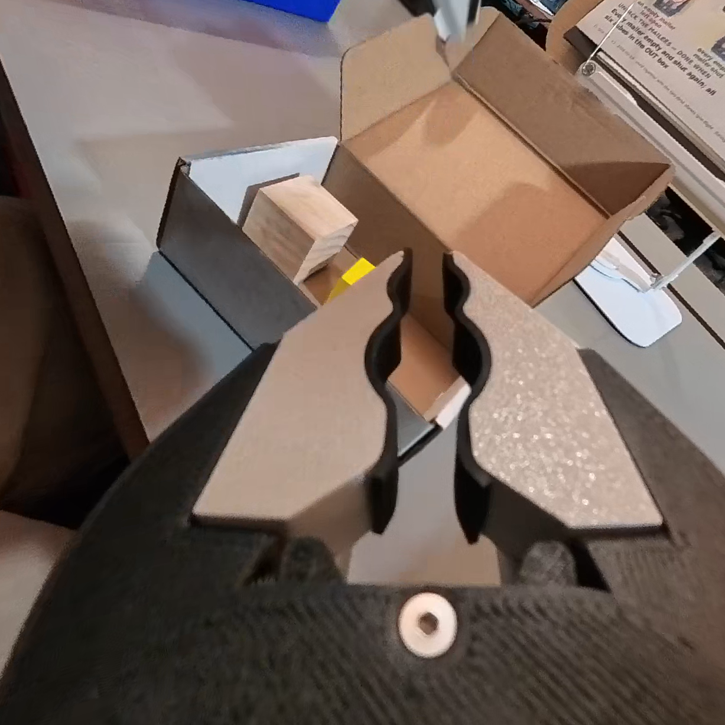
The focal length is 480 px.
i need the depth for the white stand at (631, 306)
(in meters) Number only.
0.443
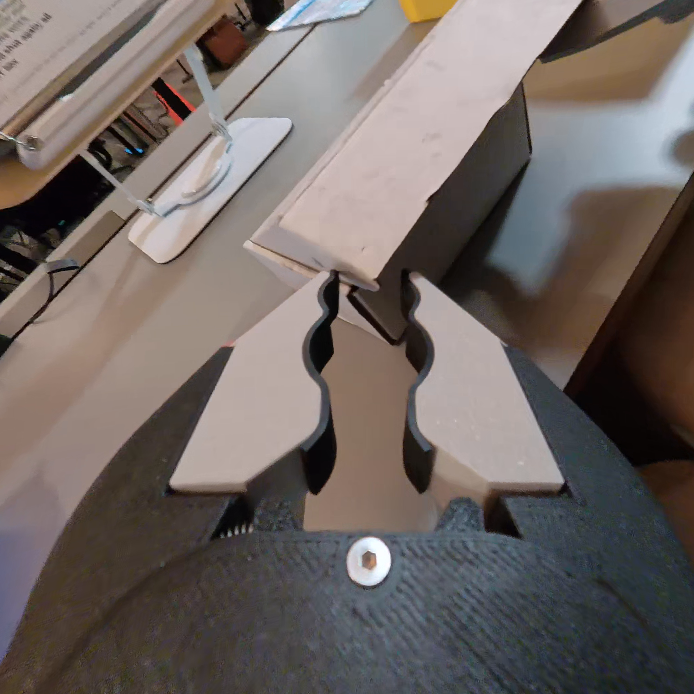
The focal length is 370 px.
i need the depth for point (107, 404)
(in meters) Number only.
0.328
